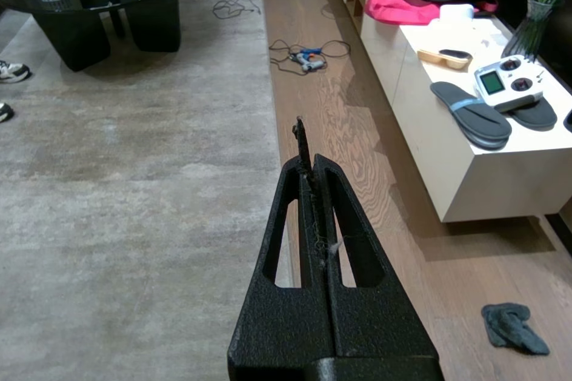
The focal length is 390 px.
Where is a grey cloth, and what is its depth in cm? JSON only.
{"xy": [509, 334], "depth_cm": 102.2}
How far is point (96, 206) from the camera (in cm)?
138.0
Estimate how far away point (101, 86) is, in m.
1.847
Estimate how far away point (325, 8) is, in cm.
234.3
